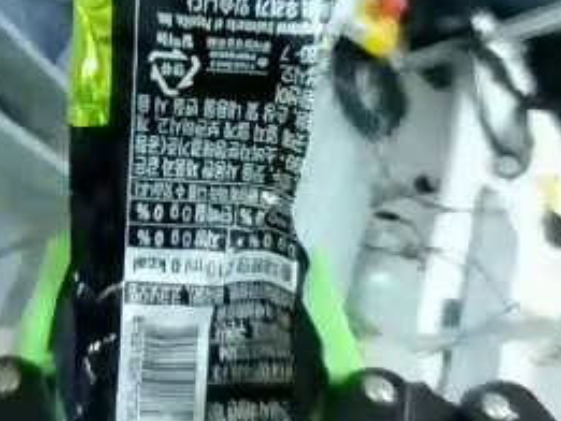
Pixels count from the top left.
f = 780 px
The nearer to the camera, of point (237, 76) and point (506, 65), is point (237, 76).
From the lens, the black can located at (200, 200) is about 5.2 inches away.
Point (29, 198) appears at a camera distance of 17.8 inches.
Of point (278, 54) and point (534, 306), the more distant from the viewpoint is point (534, 306).
Point (239, 224) appears at a camera distance of 5.3 inches.
The camera sees point (274, 318) at a depth of 5.6 inches.
